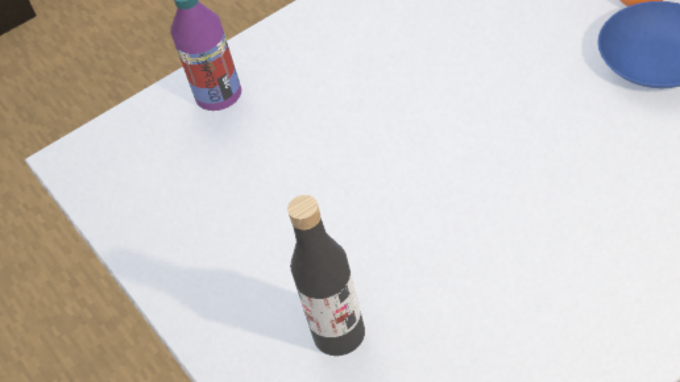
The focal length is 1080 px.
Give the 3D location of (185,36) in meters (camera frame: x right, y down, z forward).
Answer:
(-0.197, -0.198, 1.386)

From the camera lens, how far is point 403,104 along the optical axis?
1436mm

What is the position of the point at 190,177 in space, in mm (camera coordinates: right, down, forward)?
(-194, -18, 1411)

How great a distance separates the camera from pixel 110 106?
2.412m

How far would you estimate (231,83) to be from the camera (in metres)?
1.462

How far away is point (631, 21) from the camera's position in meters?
1.443

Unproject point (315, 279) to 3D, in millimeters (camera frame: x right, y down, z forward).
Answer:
(-25, 90, 1096)

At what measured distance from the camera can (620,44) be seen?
1432 millimetres

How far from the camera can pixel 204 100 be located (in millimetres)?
1470

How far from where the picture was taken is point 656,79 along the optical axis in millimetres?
1390

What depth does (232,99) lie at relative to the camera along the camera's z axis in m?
1.479

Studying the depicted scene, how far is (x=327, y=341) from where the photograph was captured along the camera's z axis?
118.4 cm
